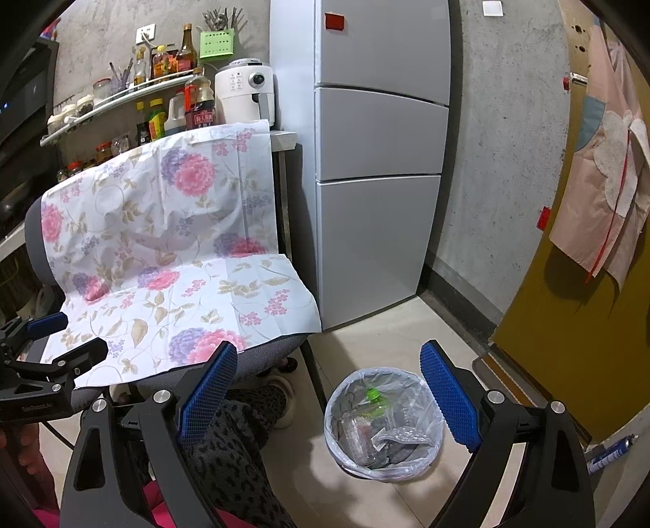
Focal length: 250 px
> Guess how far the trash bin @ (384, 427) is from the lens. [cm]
52.3 centimetres.
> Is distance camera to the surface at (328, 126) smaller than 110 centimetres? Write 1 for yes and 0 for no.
1
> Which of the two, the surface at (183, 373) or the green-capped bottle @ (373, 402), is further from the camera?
The green-capped bottle @ (373, 402).
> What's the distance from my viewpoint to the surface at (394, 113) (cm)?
59.6 centimetres.
